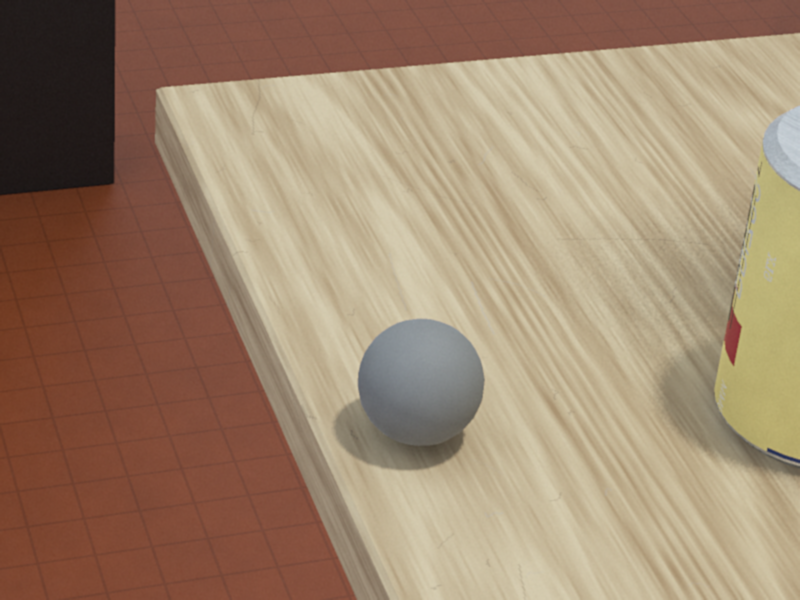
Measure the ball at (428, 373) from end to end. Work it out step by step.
Real size ≈ 4.2 cm
Edge pixels: (376, 426), (465, 337)
Apparent size = √((465 - 376)² + (426 - 337)²) = 126 px
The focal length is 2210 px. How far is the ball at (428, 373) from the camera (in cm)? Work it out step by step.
Distance = focal length × real size / apparent size = 2210 × 4.2 / 126 = 73.7 cm
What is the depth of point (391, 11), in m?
3.060
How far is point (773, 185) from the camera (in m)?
0.713
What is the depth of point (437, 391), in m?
0.723
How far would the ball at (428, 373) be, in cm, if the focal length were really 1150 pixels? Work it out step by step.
Distance = focal length × real size / apparent size = 1150 × 4.2 / 126 = 38.3 cm
